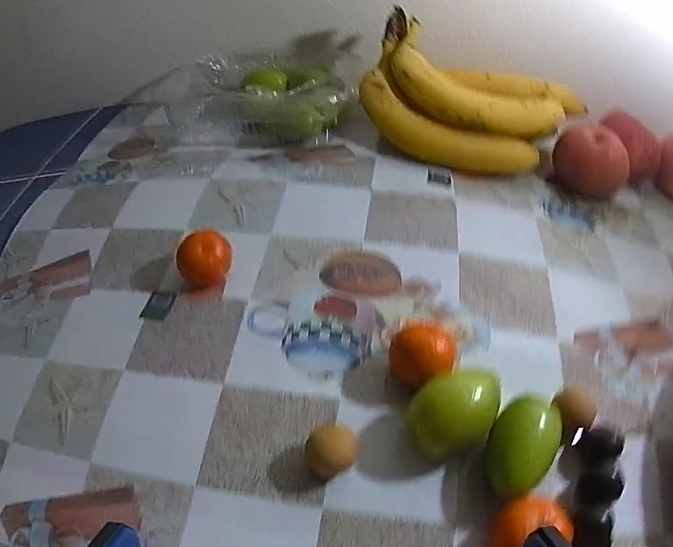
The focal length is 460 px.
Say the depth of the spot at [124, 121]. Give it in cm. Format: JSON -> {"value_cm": 48.6}
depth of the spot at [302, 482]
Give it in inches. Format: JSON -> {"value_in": 8.2}
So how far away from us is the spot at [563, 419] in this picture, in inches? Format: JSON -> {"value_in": 8.5}
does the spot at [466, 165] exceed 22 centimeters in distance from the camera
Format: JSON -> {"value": true}
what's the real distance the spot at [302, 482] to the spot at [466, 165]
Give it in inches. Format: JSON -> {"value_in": 11.6}
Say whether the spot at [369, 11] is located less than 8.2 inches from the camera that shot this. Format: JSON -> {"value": false}
